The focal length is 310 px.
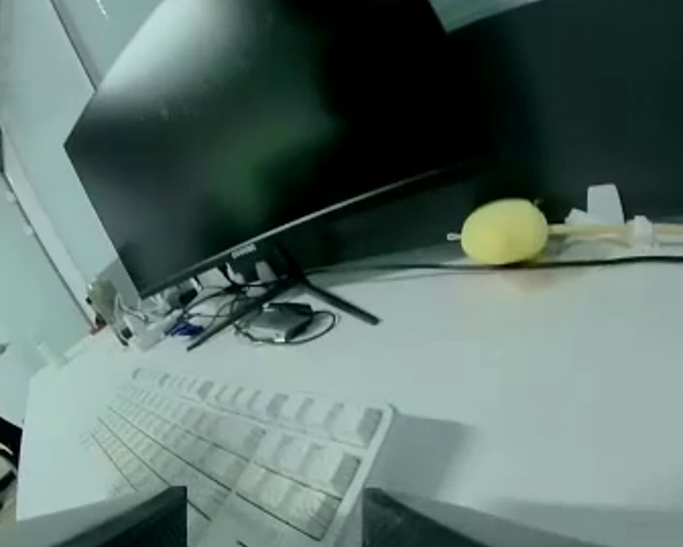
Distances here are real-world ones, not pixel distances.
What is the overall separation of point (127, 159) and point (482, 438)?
57.9 cm

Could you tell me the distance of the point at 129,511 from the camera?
4.7 cm

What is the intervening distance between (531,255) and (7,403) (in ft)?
10.776

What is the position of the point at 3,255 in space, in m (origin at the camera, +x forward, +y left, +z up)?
(1.721, 2.852, 0.354)

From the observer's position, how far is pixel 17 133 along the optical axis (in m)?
1.170

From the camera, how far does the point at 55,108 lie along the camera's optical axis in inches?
34.12

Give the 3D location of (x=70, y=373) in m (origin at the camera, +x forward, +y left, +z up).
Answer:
(0.716, 0.874, -0.289)

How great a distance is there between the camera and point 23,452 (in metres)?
0.307

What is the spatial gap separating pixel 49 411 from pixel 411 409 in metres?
0.783

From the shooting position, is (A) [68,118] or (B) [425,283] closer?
(B) [425,283]

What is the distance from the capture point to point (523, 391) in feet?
0.603

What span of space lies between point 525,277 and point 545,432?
187 millimetres

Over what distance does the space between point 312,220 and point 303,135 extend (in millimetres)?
96

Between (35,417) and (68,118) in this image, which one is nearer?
(35,417)

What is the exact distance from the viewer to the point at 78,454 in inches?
10.30

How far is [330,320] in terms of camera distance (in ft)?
1.213

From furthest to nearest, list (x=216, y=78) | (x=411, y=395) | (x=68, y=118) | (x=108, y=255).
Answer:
1. (x=108, y=255)
2. (x=68, y=118)
3. (x=216, y=78)
4. (x=411, y=395)

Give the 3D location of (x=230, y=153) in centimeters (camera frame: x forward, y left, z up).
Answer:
(37.2, 13.2, 15.6)

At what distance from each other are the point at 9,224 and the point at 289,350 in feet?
10.631

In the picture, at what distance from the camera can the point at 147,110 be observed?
38.3 cm

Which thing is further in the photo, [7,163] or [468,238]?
[7,163]

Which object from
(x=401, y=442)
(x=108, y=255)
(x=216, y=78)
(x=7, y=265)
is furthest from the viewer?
(x=7, y=265)

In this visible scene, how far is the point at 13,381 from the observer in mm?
1543
